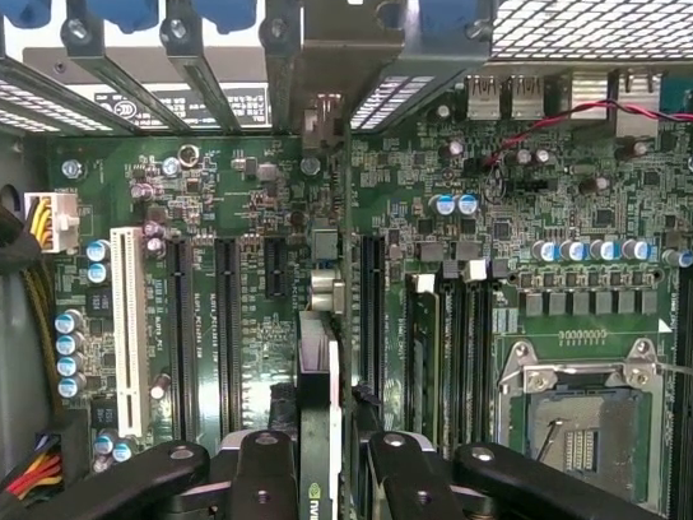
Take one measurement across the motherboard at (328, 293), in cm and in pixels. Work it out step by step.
True size: about 27.7 cm
Edge pixels: (56, 275), (679, 318)
Apparent size = sqrt((679 - 56)^2 + (318 - 275)^2) = 624 px
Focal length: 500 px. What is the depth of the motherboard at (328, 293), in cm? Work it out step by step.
Depth = focal length * true size / apparent size = 500 * 27.7 / 624 = 22.2 cm
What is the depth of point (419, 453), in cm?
10.0
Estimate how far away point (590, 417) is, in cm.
22.5
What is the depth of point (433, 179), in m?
0.22
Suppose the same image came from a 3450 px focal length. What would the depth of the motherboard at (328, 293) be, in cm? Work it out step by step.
Depth = focal length * true size / apparent size = 3450 * 27.7 / 624 = 153.1 cm
